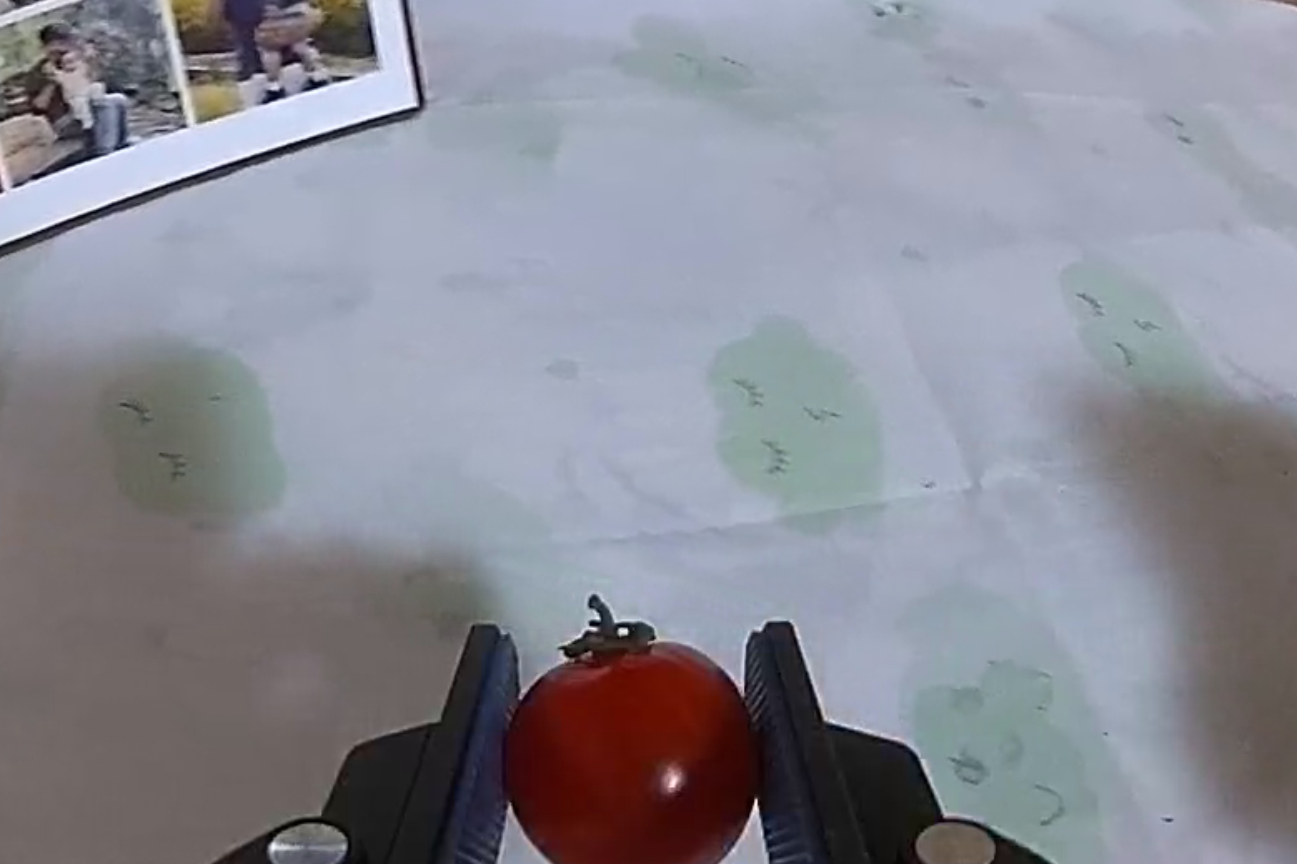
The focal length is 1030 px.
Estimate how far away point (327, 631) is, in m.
0.206
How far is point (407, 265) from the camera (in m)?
0.292
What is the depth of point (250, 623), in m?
0.206
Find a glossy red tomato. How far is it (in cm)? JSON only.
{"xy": [626, 754], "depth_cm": 10.1}
